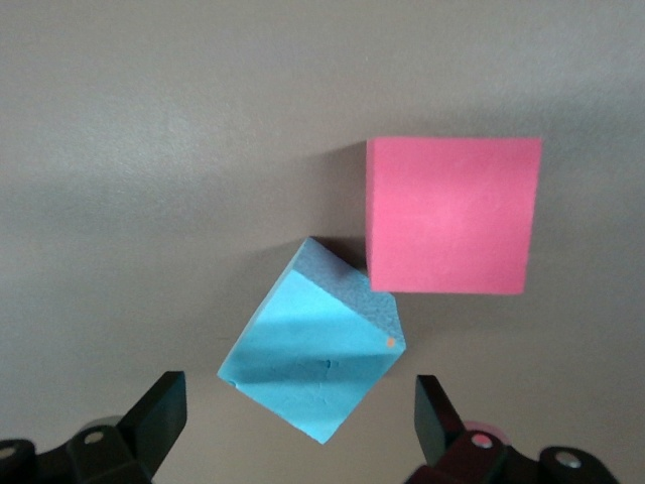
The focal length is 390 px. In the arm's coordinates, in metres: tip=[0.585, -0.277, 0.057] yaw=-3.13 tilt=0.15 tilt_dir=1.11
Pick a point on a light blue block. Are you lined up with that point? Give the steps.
Light blue block: pixel (324, 337)
Spot straight below the gripper: (302, 387)
Offset right in the picture ≈ 0.009 m
Offset up in the picture ≈ 0.024 m
Picture right, in the arm's axes = (cos(yaw), sin(yaw)) = (cos(-3.13), sin(-3.13)) = (-1.000, -0.012)
Picture up, in the arm's axes = (-sin(yaw), cos(yaw)) = (0.012, -1.000)
Move = offset right * picture right + offset up * picture up = 0.009 * (-1.000, -0.012) + 0.024 * (0.012, -1.000) = (-0.009, -0.024) m
Goal = tip + move = (0.585, -0.277) + (-0.009, -0.024) = (0.576, -0.301) m
Distance to move = sqrt((-0.009)^2 + (-0.024)^2) = 0.026 m
Lined up (within 0.02 m)? 0.026 >= 0.02, so no
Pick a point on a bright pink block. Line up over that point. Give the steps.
Bright pink block: pixel (450, 201)
Spot straight below the gripper: (302, 387)
Offset right in the picture ≈ 0.057 m
Offset up in the picture ≈ 0.080 m
Picture right, in the arm's axes = (cos(yaw), sin(yaw)) = (cos(-3.13), sin(-3.13)) = (-1.000, -0.012)
Picture up, in the arm's axes = (-sin(yaw), cos(yaw)) = (0.012, -1.000)
Move = offset right * picture right + offset up * picture up = 0.057 * (-1.000, -0.012) + 0.080 * (0.012, -1.000) = (-0.056, -0.081) m
Goal = tip + move = (0.585, -0.277) + (-0.056, -0.081) = (0.529, -0.358) m
Distance to move = sqrt((-0.056)^2 + (-0.081)^2) = 0.098 m
Lined up already (within 0.02 m)? 0.098 >= 0.02, so no
